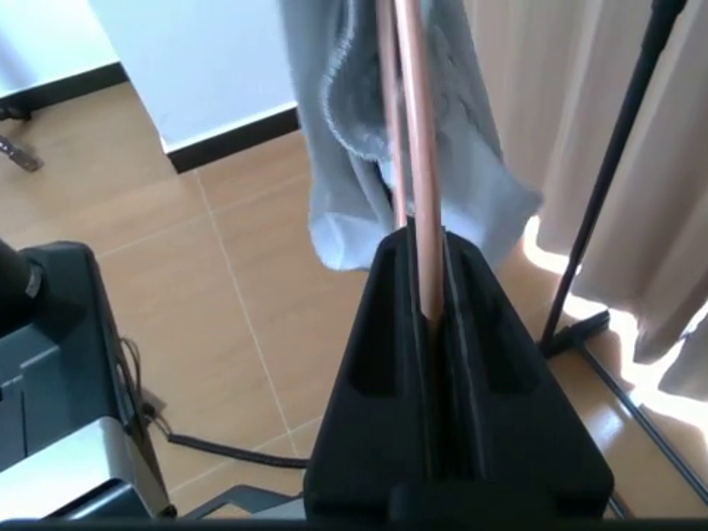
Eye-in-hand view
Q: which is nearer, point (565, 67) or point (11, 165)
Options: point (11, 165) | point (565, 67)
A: point (565, 67)
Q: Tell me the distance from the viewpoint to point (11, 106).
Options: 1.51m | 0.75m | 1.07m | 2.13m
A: 2.13m
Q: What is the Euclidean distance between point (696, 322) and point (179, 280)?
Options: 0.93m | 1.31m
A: 1.31m
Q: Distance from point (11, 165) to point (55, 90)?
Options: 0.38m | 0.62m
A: 0.38m
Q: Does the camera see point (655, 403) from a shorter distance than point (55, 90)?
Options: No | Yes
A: Yes
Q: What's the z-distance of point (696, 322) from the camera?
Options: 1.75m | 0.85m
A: 0.85m
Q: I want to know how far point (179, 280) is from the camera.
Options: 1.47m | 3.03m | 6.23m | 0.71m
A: 1.47m
